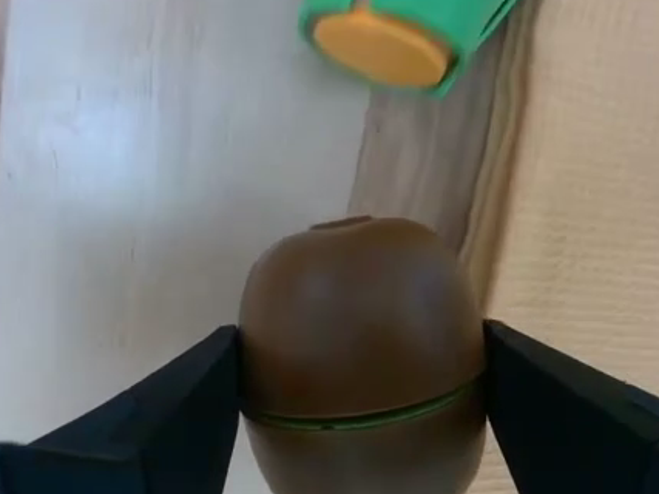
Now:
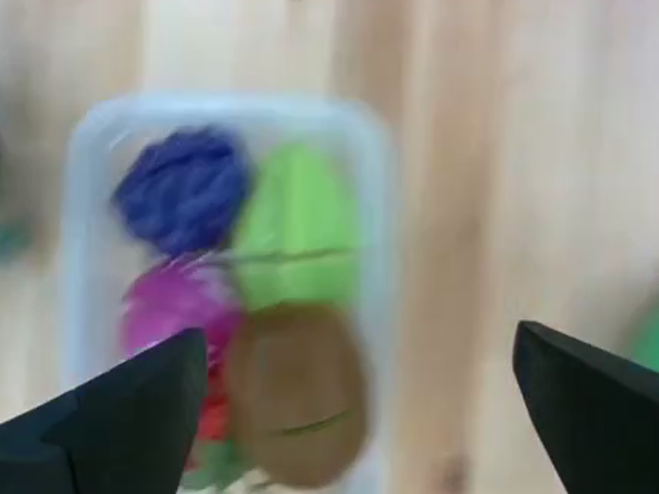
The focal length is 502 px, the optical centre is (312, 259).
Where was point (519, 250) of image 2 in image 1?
out of view
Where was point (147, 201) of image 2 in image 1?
out of view
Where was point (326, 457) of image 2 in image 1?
out of view
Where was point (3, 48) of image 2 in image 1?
out of view
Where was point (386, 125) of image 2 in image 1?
out of view
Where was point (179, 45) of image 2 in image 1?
out of view
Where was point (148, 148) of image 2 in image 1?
out of view
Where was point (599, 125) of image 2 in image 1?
out of view
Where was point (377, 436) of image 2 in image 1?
out of view
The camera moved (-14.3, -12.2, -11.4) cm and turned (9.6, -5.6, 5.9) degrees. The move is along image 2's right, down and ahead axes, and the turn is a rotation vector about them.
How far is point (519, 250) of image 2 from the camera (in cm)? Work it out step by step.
In image 1: out of view, so can't triangulate
Depth by eye ~ 24.2 cm
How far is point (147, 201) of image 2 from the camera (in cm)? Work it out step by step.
In image 1: out of view, so can't triangulate
Depth by eye ~ 19.0 cm
